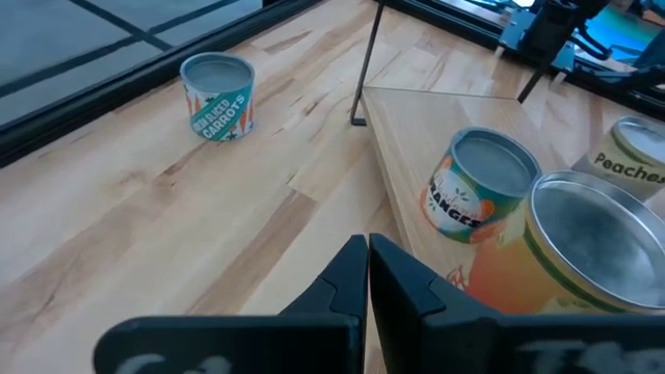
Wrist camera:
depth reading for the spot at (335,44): 49.5 centimeters
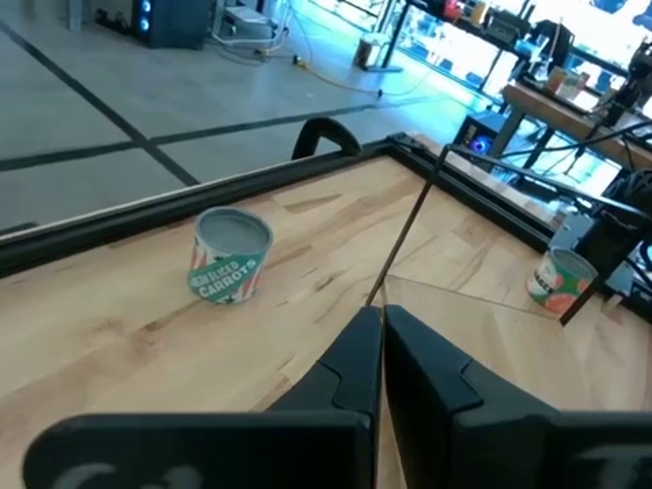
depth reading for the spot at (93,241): 38.3 centimeters
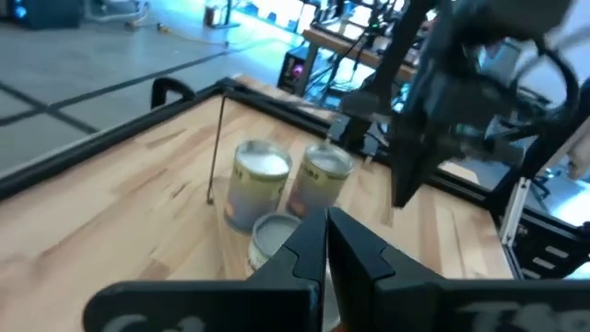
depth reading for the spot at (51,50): 248.6 centimeters
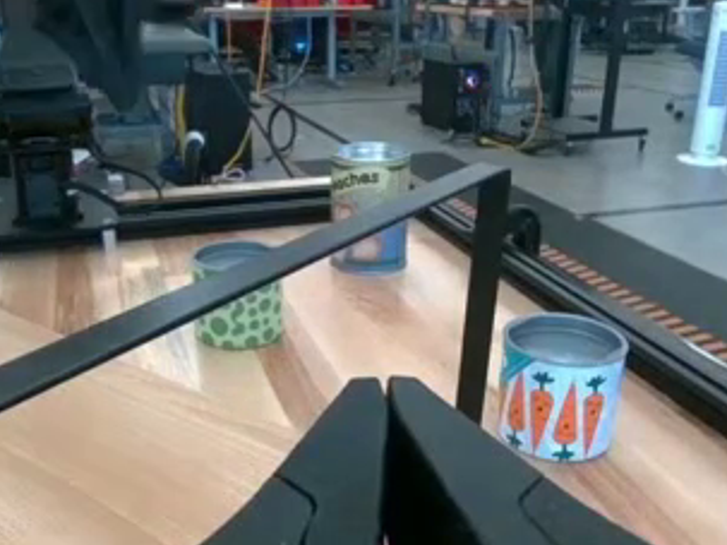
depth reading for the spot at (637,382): 49.4 centimeters
